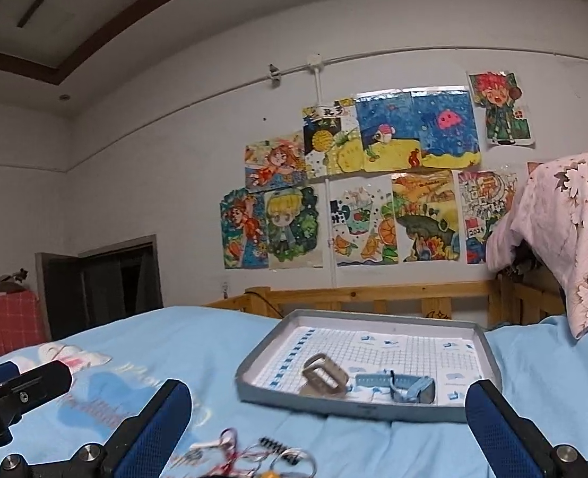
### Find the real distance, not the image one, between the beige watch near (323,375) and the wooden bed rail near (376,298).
2.9 feet

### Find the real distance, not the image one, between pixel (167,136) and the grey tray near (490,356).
6.1 feet

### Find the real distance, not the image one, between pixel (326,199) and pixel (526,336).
3.4 feet

